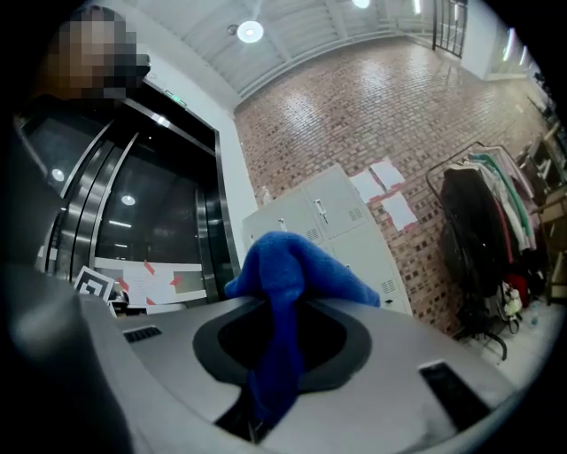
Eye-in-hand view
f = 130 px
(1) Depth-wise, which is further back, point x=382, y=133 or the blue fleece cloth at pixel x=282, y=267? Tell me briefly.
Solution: Point x=382, y=133 is more distant.
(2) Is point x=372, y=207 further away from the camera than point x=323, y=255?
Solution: Yes
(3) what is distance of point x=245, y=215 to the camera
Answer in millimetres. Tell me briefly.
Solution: The depth is 1318 millimeters.
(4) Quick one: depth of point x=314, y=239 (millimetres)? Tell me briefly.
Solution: That's 810 millimeters.
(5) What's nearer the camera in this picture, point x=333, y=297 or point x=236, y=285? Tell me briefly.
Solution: Looks like point x=333, y=297.
